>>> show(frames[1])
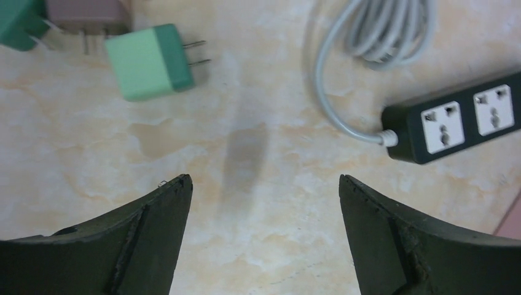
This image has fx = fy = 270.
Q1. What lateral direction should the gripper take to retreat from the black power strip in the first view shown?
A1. left

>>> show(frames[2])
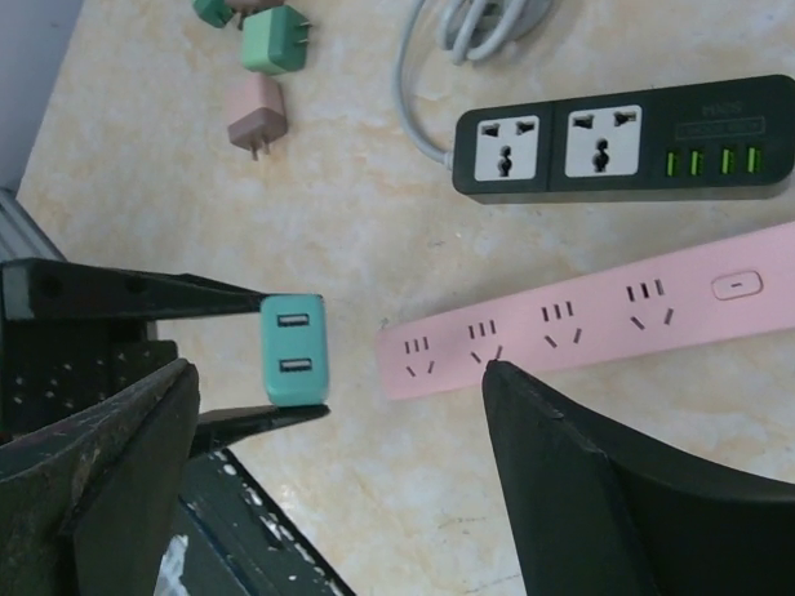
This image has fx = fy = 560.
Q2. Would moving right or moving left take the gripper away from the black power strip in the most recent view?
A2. left

